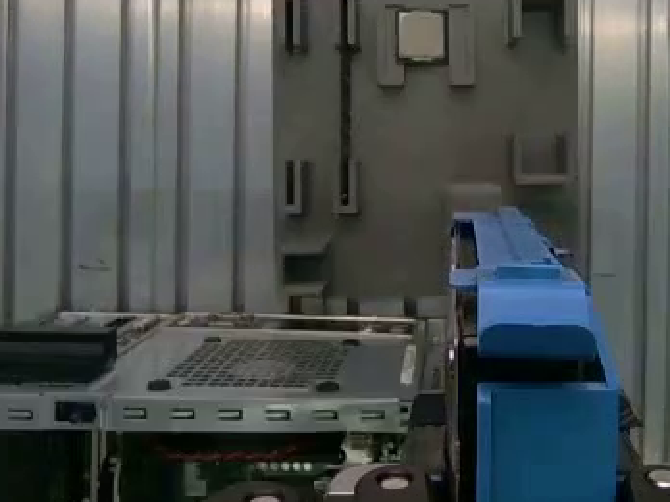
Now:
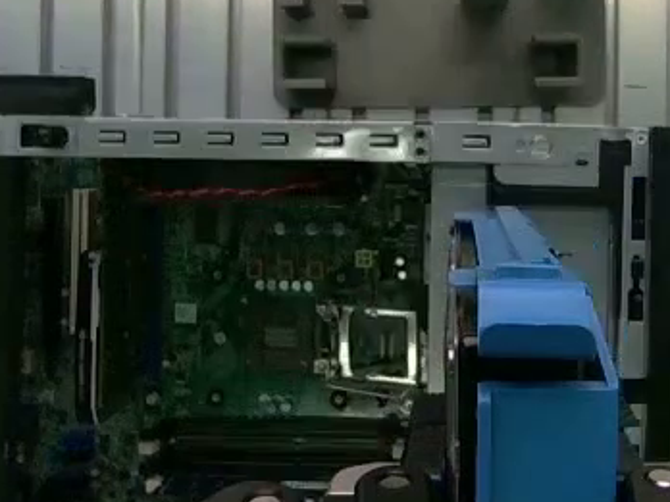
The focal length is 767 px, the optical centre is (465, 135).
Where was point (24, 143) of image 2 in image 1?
[57, 418]
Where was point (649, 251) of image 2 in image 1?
out of view
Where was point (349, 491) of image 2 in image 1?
on the gripper
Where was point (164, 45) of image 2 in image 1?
[174, 240]
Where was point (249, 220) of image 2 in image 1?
hidden
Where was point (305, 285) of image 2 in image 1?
[305, 467]
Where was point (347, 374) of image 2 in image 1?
out of view
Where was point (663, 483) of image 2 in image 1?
on the gripper
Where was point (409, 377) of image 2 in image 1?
out of view
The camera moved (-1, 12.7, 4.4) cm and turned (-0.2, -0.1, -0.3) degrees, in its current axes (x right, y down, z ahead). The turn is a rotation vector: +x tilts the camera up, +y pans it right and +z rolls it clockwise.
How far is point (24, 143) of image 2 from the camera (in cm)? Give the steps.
Match in image 1: (57, 418)
Lens distortion: small
With the camera's turn undone = (57, 418) rotated by (0.2, 0.1, 0.3) degrees = (58, 413)
Parallax in y = 413 - 143 = 270 px
Pixels from centre = 413 - 135 = 278 px
Depth = (focal length * move down - pixels from centre * move ahead) / parallax = (767 * 12.7 - 278 * 4.4) / 270 = (9740.9 - 1223.2) / 270 = 8517.7 / 270 = 31.5 cm
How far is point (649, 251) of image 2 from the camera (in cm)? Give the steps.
Match in image 1: out of view, so can't triangulate
Depth by eye ~ 31.7 cm
